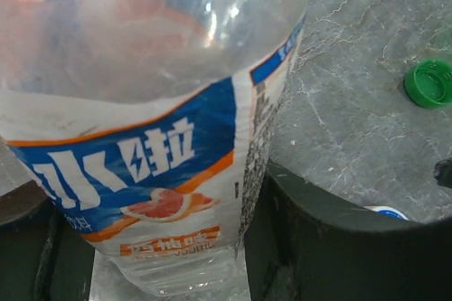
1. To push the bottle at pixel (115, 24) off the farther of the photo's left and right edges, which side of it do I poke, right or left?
left
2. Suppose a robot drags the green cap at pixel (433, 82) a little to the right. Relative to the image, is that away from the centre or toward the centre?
away from the centre
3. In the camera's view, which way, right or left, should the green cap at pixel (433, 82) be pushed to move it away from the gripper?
right
